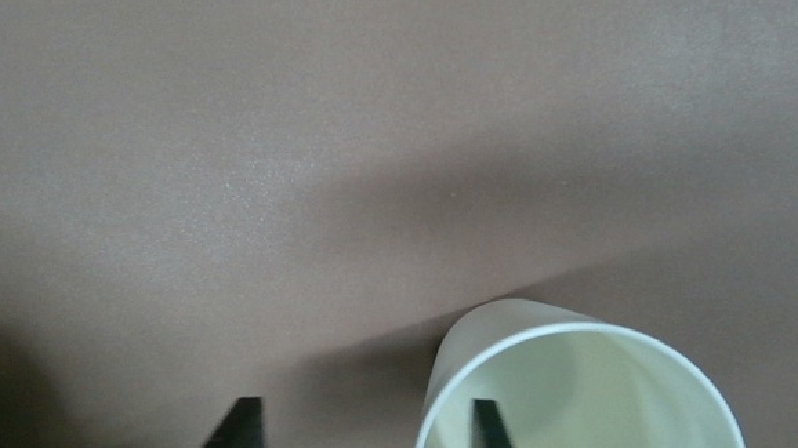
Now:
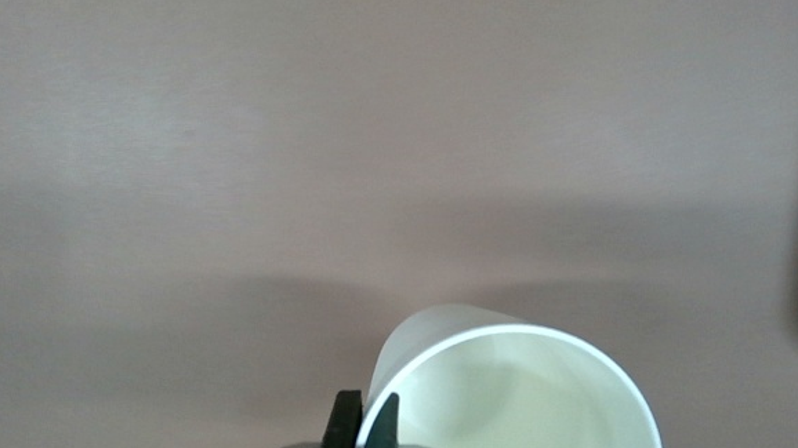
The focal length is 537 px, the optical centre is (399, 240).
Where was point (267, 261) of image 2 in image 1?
[795, 90]
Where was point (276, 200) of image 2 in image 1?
[785, 4]
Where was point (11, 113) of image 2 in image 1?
[415, 18]
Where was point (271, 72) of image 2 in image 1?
out of view
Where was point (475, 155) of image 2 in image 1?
out of view
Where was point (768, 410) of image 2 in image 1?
out of view
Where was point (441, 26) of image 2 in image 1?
out of view
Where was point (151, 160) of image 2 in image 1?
[606, 13]
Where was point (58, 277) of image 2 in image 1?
[534, 211]
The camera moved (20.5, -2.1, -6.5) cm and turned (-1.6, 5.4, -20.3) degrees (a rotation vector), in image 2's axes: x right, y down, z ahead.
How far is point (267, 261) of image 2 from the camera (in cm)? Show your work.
Match in image 1: (795, 90)
Lens distortion: small
With the camera's turn undone = (795, 90) rotated by (1.6, -5.4, 20.3) degrees = (752, 214)
Disparity in x = 752 - 267 = 485 px
Pixels from centre = 752 - 399 = 353 px
Depth = (focal length * move right - pixels from centre * move ahead) / disparity = (537 * 20.5 - 353 * (-6.5)) / 485 = (11008.5 - (-2294.5)) / 485 = 13303 / 485 = 27.4 cm
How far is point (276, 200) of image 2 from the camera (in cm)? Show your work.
Match in image 1: (785, 4)
Lens distortion: small
With the camera's turn undone = (785, 4) rotated by (1.6, -5.4, 20.3) degrees = (772, 135)
Disparity in x = 772 - 276 = 496 px
Pixels from centre = 772 - 399 = 373 px
Depth = (focal length * move right - pixels from centre * move ahead) / disparity = (537 * 20.5 - 373 * (-6.5)) / 496 = (11008.5 - (-2424.5)) / 496 = 13433 / 496 = 27.1 cm
